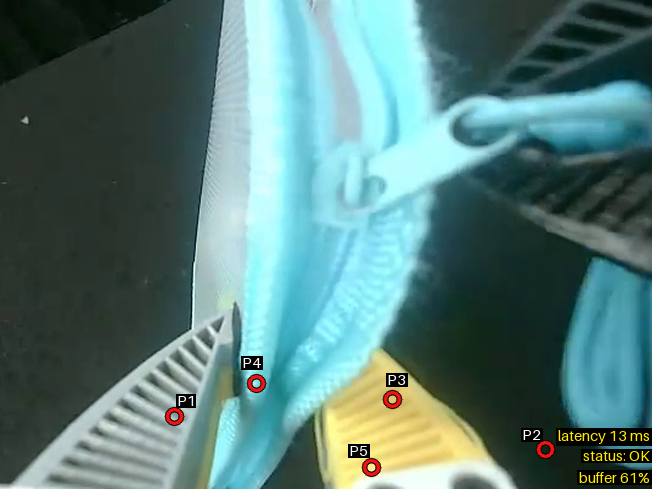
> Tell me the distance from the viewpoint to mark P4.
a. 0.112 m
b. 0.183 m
a
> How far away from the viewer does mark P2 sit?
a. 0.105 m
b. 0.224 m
b
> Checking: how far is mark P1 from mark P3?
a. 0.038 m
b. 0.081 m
a
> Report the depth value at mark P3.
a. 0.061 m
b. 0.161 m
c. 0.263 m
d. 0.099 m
d
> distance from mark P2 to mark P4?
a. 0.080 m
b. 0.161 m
b
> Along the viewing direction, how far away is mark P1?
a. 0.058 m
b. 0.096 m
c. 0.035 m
b
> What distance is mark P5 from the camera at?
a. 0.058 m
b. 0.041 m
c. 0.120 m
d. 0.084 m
d
